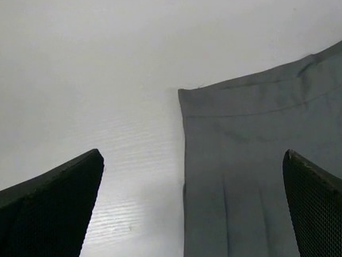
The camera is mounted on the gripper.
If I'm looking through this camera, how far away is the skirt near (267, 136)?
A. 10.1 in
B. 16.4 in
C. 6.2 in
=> B
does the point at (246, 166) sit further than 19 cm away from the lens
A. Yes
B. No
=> A
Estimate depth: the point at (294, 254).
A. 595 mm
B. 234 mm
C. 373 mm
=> C
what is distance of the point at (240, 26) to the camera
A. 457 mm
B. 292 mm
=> A
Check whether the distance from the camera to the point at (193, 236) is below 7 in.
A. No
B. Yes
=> A
